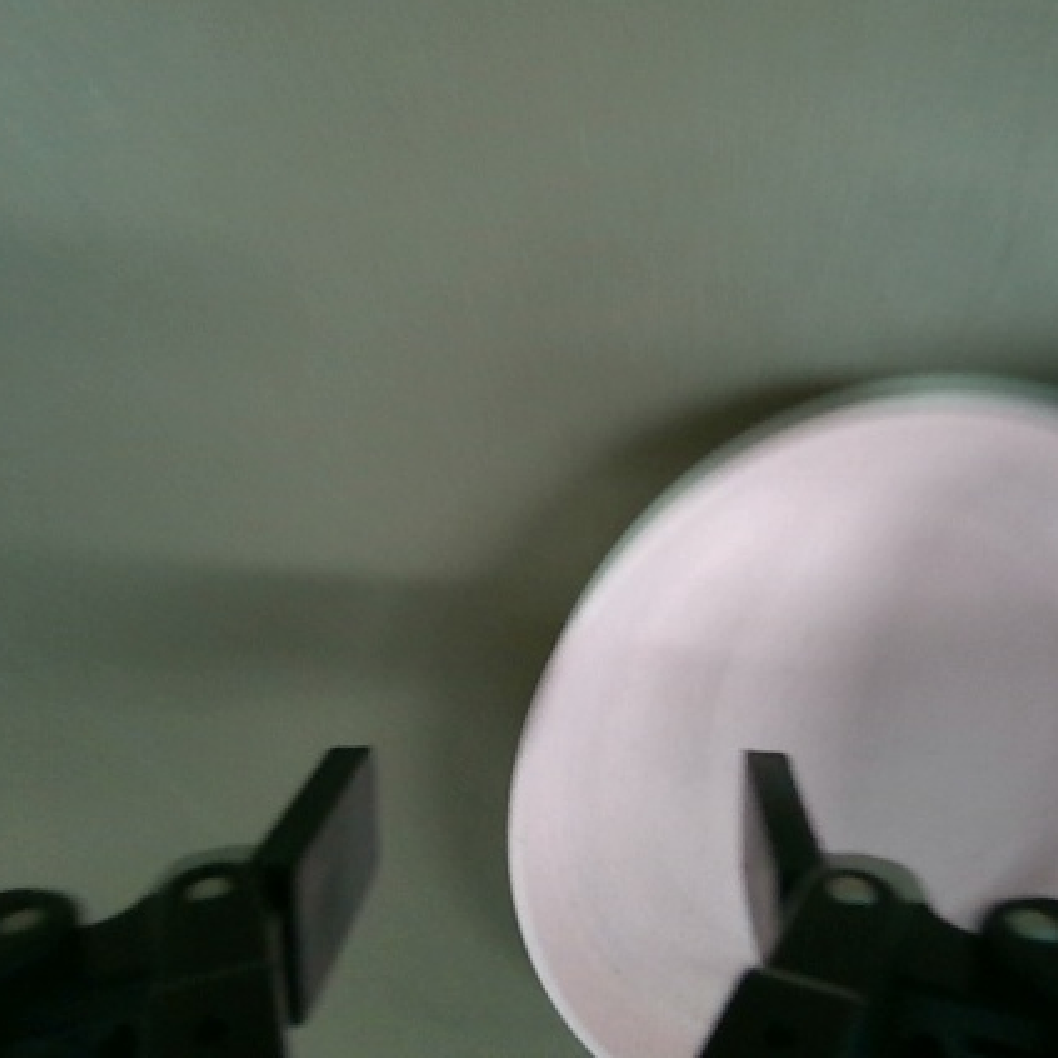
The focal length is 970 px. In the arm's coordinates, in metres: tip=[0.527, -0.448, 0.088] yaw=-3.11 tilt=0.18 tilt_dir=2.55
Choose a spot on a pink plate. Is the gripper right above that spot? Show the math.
Pink plate: pixel (909, 684)
Spot straight below the gripper: (535, 708)
Error right in the image ~ 0.092 m
Error up in the image ~ -0.006 m (measured parallel to the ground, though from here the point appears above the landing spot)
Image right, in the arm's axes = (cos(yaw), sin(yaw)) = (cos(-3.11), sin(-3.11)) = (-1.000, -0.032)
Image up, in the arm's axes = (-sin(yaw), cos(yaw)) = (0.032, -1.000)
Move = error right * image right + error up * image up = 0.092 * (-1.000, -0.032) + (-0.006) * (0.032, -1.000) = (-0.092, 0.003) m
Goal = tip + move = (0.527, -0.448) + (-0.092, 0.003) = (0.435, -0.445) m
Distance to move = sqrt((-0.092)**2 + 0.003**2) = 0.092 m
Lined up (within 0.02 m)? 0.092 >= 0.02, so no
